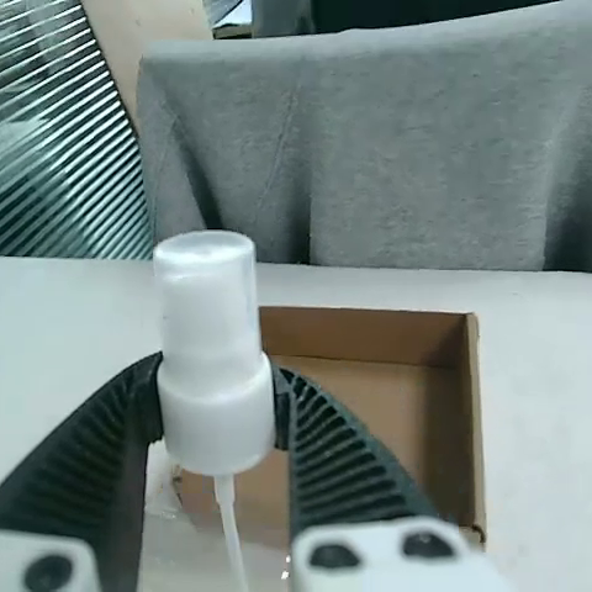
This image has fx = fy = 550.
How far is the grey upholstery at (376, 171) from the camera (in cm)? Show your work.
Real size ≈ 19.4 cm
Edges: (376, 30), (376, 267)
Apparent size = 267 − 30 = 237 px
Distance = focal length × real size / apparent size = 550 × 19.4 / 237 = 45.0 cm
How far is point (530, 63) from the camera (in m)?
0.391
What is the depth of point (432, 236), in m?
0.481
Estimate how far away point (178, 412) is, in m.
0.120
